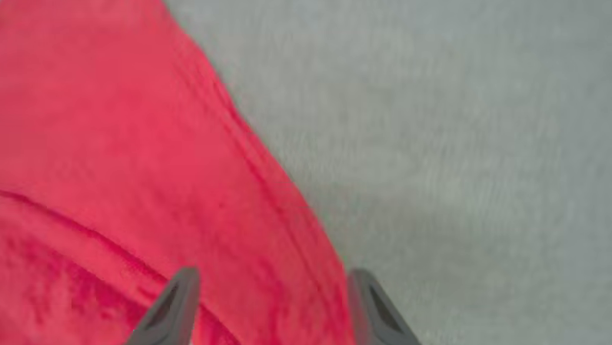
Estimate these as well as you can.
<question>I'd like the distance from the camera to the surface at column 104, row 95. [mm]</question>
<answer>215</answer>
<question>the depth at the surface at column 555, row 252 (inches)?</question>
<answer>8.0</answer>
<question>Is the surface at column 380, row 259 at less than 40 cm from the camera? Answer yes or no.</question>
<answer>yes</answer>
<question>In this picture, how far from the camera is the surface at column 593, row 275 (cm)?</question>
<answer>20.1</answer>
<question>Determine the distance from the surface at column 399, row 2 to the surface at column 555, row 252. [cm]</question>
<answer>16.1</answer>
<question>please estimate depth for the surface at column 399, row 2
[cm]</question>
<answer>24.0</answer>
